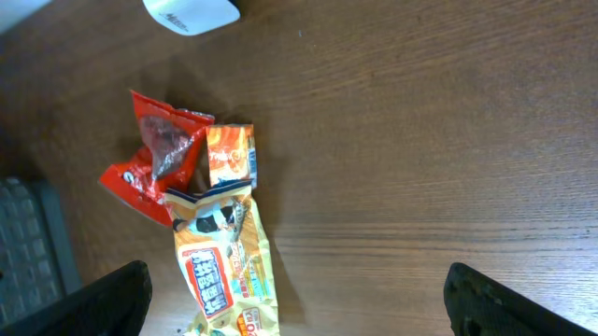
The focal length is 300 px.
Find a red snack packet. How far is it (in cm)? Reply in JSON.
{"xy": [159, 169], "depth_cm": 36.1}
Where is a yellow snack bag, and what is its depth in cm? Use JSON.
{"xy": [220, 241], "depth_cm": 33.8}
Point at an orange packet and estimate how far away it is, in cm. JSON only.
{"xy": [231, 141], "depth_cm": 33.4}
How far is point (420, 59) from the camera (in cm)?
27.6
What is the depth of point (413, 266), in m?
0.30
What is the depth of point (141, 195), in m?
0.39
